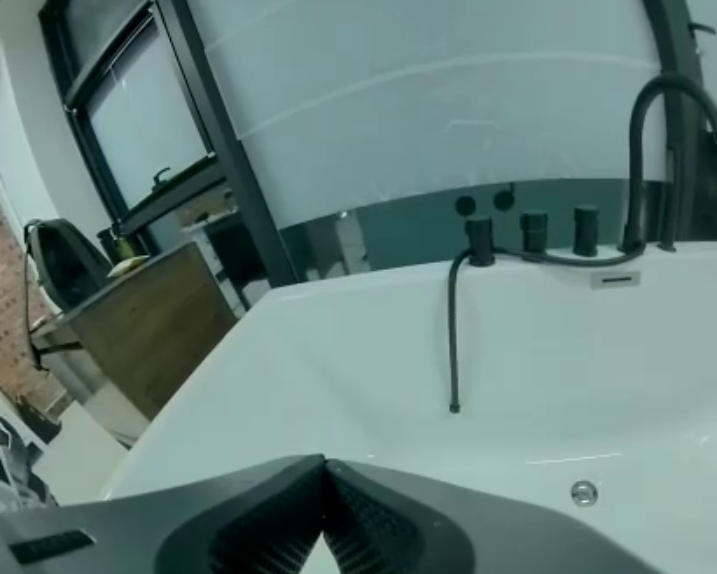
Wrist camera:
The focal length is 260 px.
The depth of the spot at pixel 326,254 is one hundred fourteen centimetres.
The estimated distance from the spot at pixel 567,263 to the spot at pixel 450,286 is twenty centimetres.
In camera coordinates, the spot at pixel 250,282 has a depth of one hundred sixty-three centimetres.
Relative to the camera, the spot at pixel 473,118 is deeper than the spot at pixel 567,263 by thirty-four centimetres.
